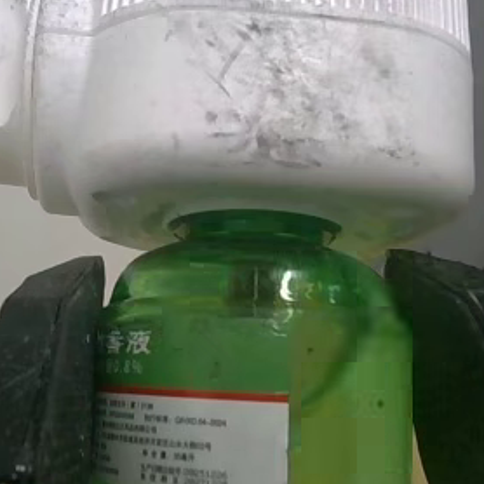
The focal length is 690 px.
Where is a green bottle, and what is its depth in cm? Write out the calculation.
Position in the image: (253, 357)
Opposite edges: (97, 369), (409, 381)
Span in the image = √((409 − 97)² + (381 − 369)²) = 312 px
Physical span ≈ 3.6 cm
Depth = focal length × physical span ÷ span in the image = 690 × 3.6 ÷ 312 = 8.0 cm
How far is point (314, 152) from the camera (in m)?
0.071
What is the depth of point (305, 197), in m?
0.075
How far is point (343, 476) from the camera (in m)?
0.073
